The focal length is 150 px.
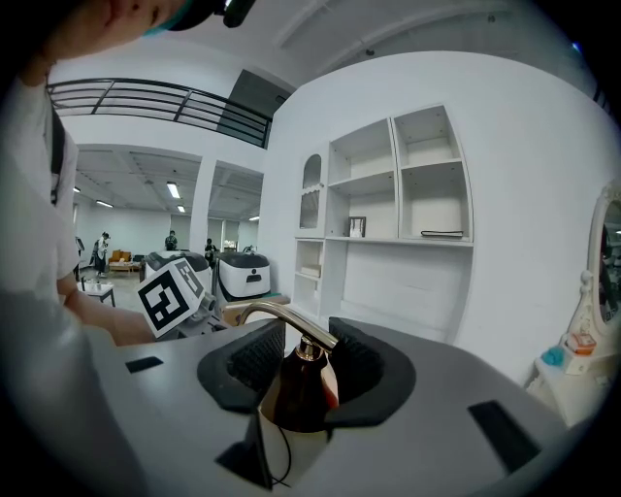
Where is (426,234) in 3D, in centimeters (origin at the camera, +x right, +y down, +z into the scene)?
(42.5, -4.1, 45.6)

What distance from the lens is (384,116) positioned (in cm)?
56.7

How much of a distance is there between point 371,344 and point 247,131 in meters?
3.190

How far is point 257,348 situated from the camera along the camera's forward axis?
73 millimetres

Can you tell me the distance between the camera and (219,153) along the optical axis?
5.557 ft

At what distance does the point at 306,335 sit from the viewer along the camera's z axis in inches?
3.83

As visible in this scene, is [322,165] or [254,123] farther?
[254,123]

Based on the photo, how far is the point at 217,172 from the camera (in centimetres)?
215.1

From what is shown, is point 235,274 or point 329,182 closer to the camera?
point 329,182

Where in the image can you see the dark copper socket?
(297,383)

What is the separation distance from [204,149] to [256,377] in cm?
248.9

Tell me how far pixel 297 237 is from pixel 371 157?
75.5cm

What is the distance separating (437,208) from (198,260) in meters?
1.627

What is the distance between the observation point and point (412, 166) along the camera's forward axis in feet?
1.626

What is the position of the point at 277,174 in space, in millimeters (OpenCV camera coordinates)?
(-452, -963, 1835)

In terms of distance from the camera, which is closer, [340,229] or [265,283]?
[340,229]

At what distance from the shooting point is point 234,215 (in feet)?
13.246

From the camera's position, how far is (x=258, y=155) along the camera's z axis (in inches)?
82.97
